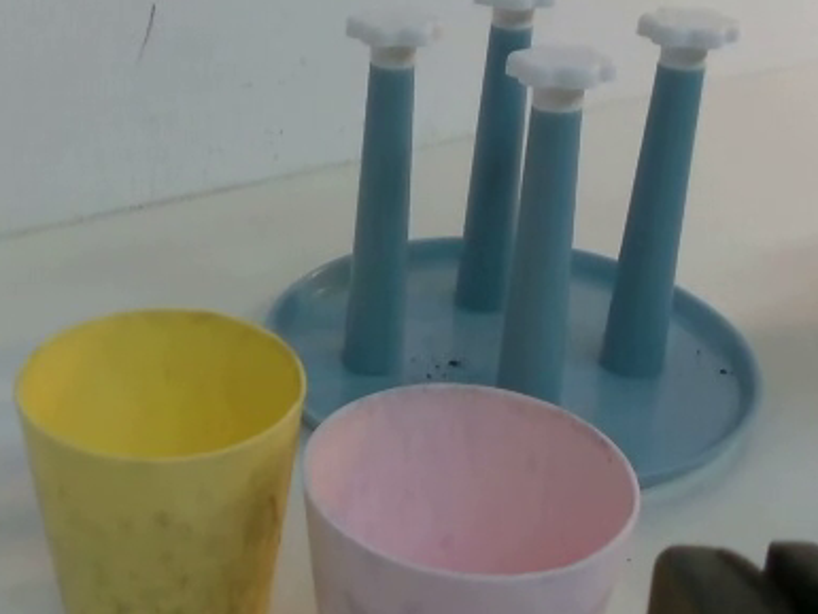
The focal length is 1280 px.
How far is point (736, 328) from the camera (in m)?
0.53
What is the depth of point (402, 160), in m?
0.47
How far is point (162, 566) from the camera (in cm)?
33.2
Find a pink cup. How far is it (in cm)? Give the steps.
Position in the image: (466, 585)
Endpoints: (317, 597), (608, 597)
Size in the image = 608 - 317 = 291 px
Real size: about 6.6 cm
Distance from the camera = focal length * real size / size in the image = 1280 * 6.6 / 291 = 29.0 cm
